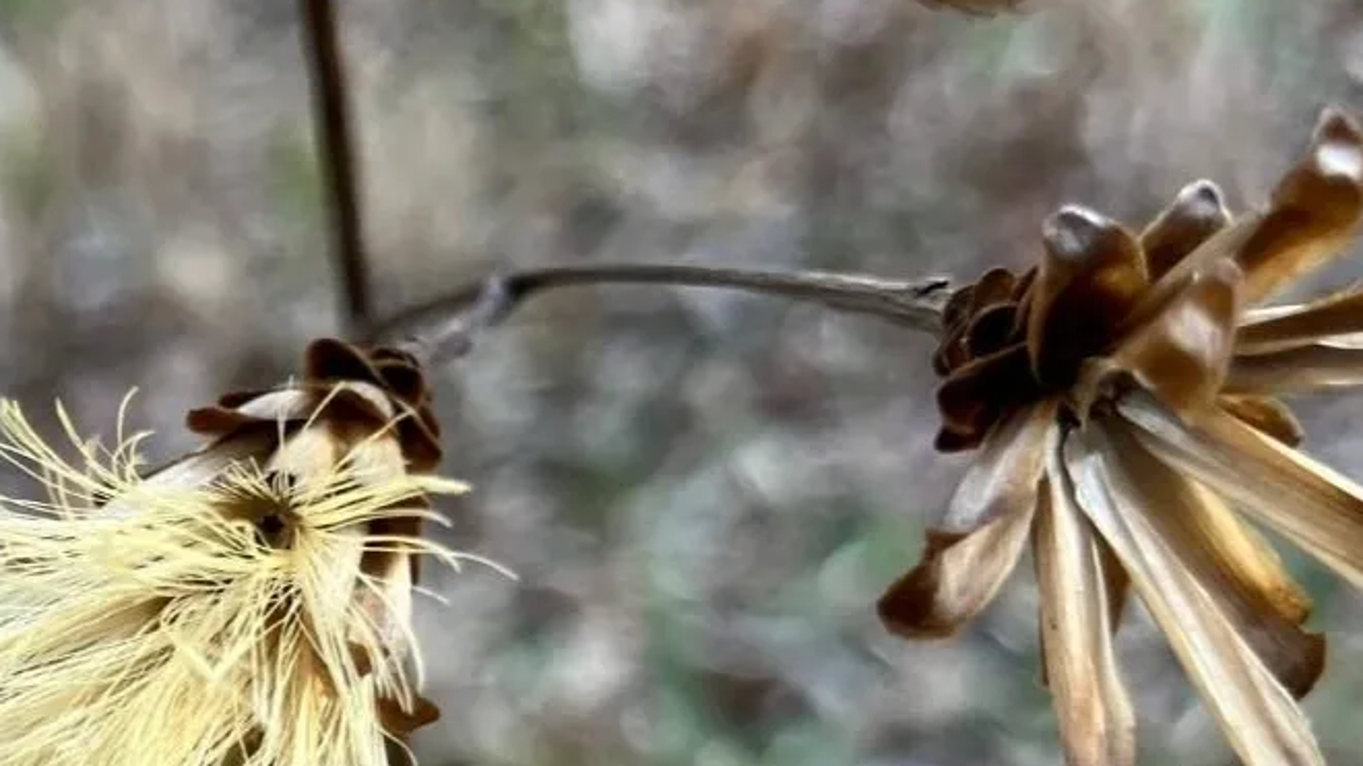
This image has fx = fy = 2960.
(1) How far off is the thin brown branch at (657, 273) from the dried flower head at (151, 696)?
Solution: 19 mm
